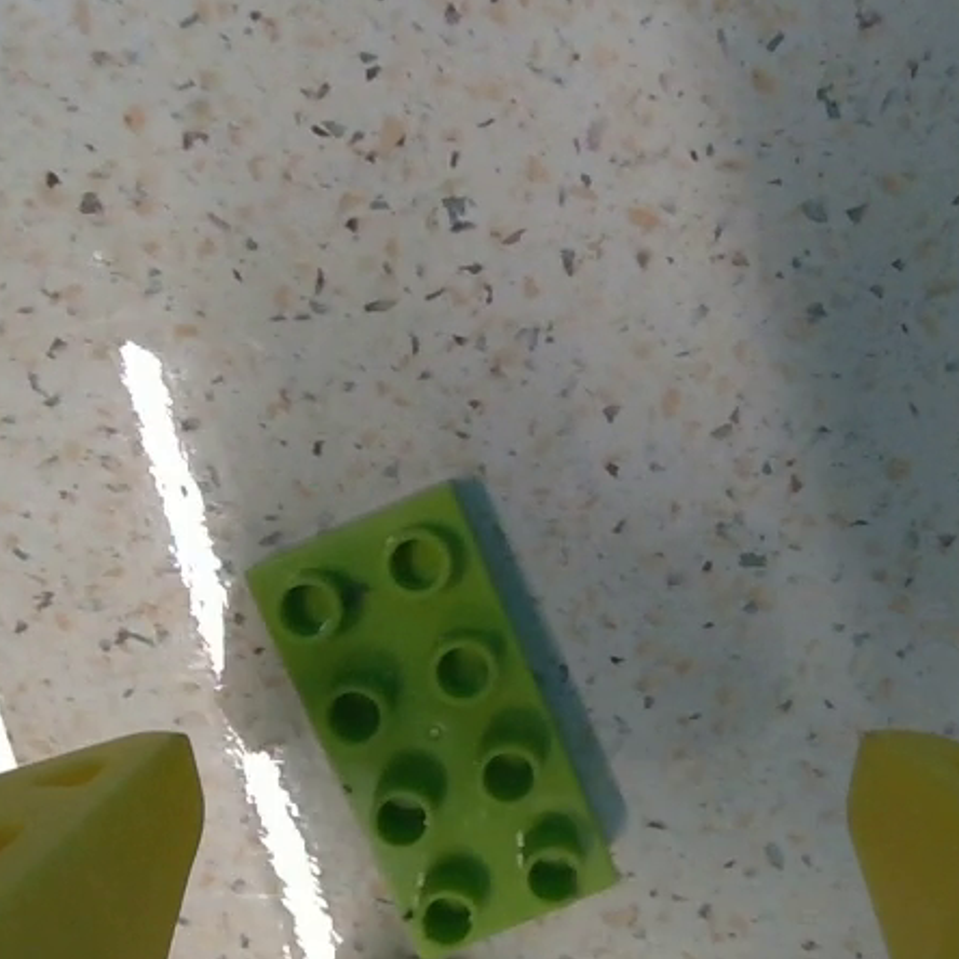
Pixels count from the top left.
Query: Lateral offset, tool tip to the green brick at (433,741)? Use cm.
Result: For the green brick at (433,741): 1.2cm to the left.
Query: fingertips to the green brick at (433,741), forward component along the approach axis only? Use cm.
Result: That'd be 2.0cm.
